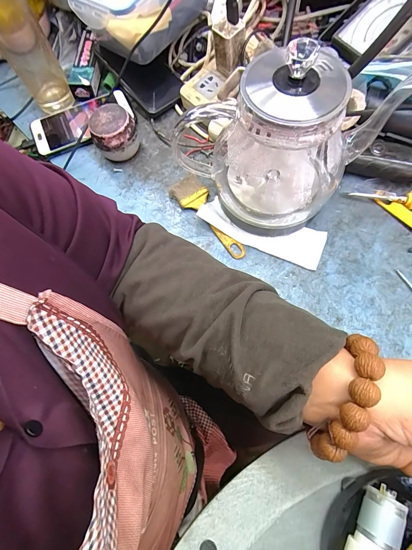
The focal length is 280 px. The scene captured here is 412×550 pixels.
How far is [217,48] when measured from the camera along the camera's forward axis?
15.21 inches

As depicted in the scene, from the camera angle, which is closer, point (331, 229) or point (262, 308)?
point (262, 308)

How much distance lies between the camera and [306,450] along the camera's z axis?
0.271 metres

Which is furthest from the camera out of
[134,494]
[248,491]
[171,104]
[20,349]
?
[171,104]

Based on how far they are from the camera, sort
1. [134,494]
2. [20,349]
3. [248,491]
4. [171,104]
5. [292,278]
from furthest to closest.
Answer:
1. [171,104]
2. [292,278]
3. [248,491]
4. [134,494]
5. [20,349]

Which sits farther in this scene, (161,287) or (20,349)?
(161,287)

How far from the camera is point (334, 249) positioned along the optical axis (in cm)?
35.9

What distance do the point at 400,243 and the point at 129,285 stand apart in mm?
334

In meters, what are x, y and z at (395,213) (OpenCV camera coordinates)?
(0.251, -0.082, 0.374)

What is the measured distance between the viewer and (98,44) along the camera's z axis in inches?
17.83

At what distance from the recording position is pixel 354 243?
0.361 metres

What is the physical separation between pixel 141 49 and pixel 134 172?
6.90 inches

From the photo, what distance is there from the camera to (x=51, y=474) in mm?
173

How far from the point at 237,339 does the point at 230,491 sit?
0.513 feet

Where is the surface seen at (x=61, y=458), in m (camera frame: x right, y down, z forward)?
(-0.093, 0.118, 0.181)

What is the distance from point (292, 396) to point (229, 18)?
1.439 feet

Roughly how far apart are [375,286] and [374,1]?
42.9 cm

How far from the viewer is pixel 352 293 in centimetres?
33.7

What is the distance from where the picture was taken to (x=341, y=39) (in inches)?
16.78

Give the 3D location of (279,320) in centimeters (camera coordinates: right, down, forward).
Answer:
(5.9, 3.7, 22.7)

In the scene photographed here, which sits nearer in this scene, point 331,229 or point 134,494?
point 134,494

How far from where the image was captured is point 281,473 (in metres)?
0.266

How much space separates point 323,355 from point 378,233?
0.797 feet
